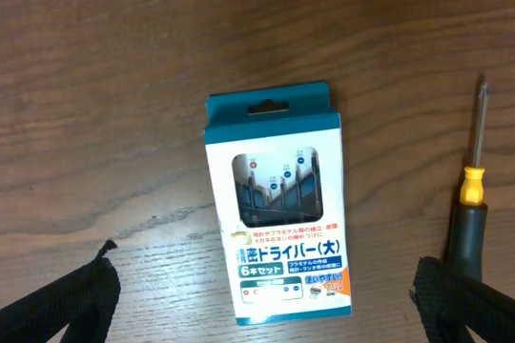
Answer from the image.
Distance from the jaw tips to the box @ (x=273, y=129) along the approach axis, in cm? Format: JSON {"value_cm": 9.3}
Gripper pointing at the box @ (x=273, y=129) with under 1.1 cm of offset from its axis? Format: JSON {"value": false}
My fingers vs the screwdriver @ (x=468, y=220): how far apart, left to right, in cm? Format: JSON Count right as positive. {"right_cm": 12.7}
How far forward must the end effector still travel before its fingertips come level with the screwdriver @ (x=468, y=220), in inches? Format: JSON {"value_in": 3.5}
